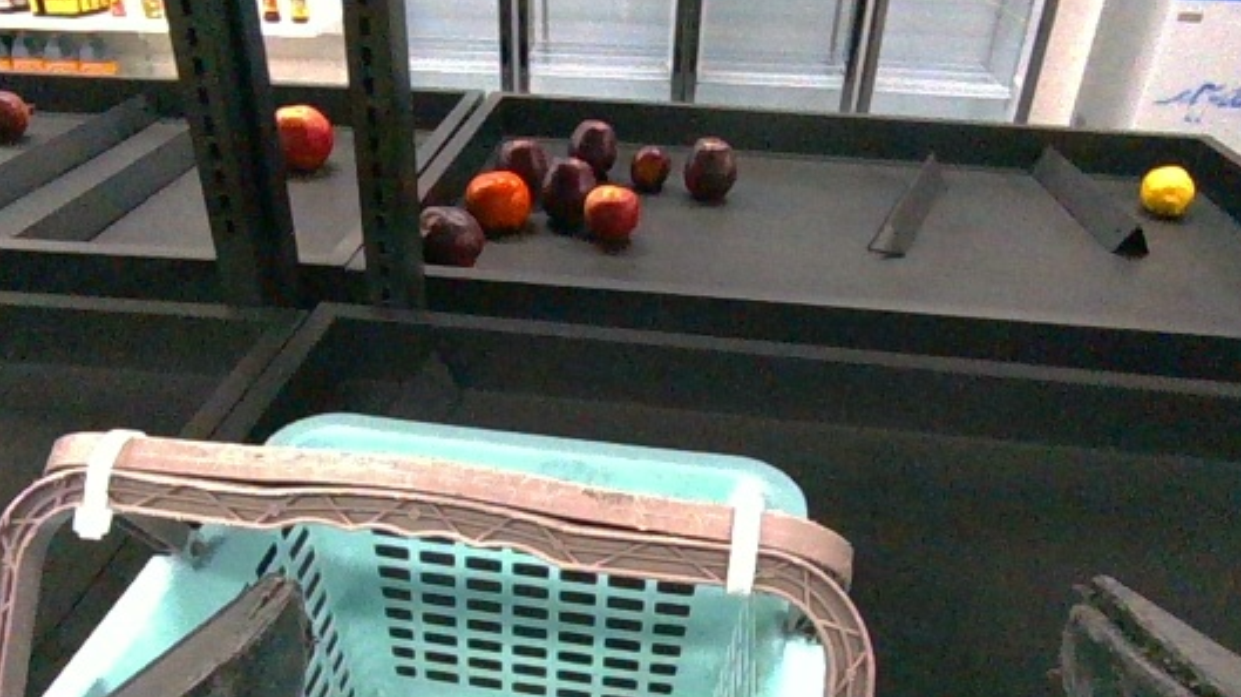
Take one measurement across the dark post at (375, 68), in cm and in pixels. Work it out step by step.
Physical size ≈ 4.7 cm
Opposite edges: (351, 71), (407, 66)
Apparent size = √((407 - 351)² + (71 - 66)²) = 56 px
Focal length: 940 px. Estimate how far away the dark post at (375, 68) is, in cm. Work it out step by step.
Distance = focal length · physical size / apparent size = 940 · 4.7 / 56 = 78.9 cm
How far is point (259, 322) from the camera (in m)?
0.899
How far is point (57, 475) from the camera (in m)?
0.298
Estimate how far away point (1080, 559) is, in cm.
70.8
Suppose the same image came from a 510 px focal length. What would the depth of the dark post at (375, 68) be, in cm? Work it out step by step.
Distance = focal length · physical size / apparent size = 510 · 4.7 / 56 = 42.8 cm
